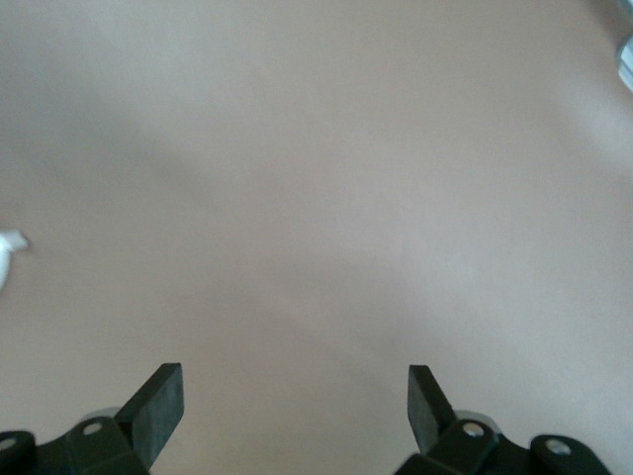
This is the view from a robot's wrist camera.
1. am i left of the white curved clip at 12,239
no
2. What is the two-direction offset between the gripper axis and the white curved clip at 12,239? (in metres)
0.285 m left, 0.046 m up
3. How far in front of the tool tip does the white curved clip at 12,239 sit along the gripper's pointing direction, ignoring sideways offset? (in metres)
0.205 m
